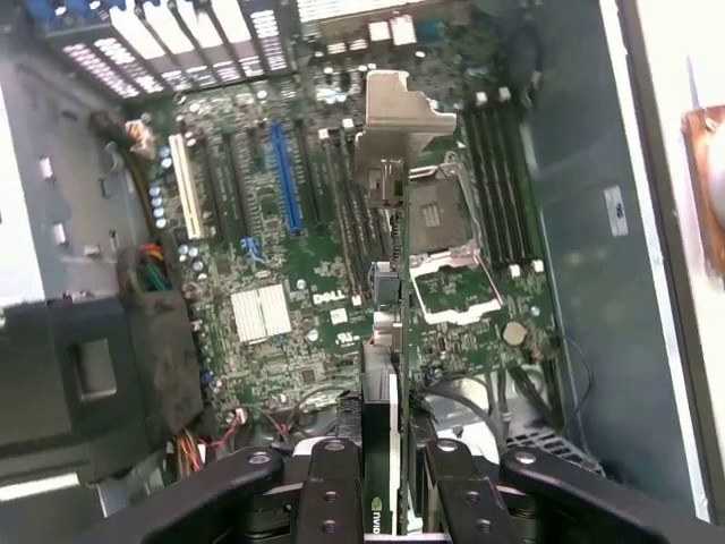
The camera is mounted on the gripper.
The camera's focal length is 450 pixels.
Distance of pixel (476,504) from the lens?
Pixel (476,504) is at a depth of 8 cm.
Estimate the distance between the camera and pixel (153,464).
The distance from the camera to pixel (153,464) comes out to 30 cm.
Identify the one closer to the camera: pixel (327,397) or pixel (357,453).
Comparing pixel (327,397) and pixel (357,453), the smaller distance from the camera belongs to pixel (357,453).
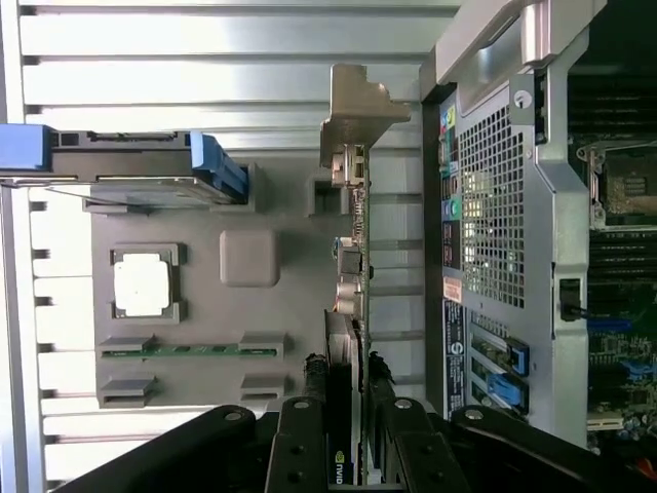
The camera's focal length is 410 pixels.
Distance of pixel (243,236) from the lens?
Pixel (243,236) is at a depth of 20 cm.
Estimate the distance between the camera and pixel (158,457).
The distance from the camera to pixel (158,457) comes out to 8 cm.
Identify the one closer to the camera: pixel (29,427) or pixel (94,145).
Comparing pixel (29,427) and pixel (94,145), the smaller distance from the camera belongs to pixel (94,145).
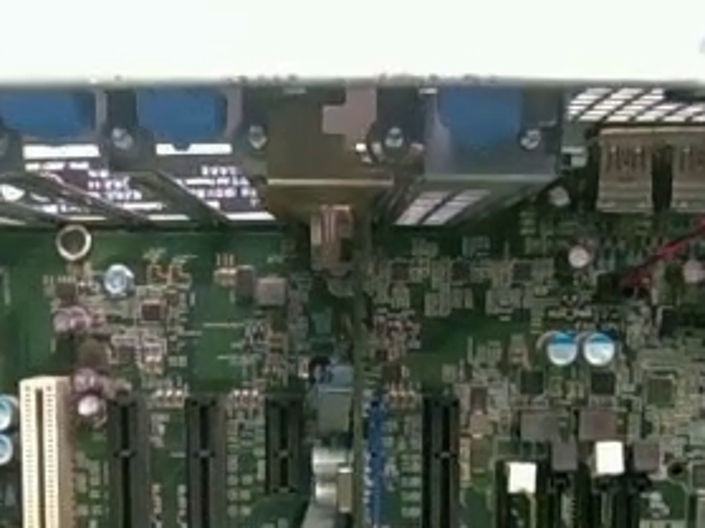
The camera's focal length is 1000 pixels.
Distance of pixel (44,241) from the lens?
Pixel (44,241) is at a depth of 26 cm.
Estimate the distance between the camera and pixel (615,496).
The distance from the camera to pixel (615,496) comes out to 26 cm.
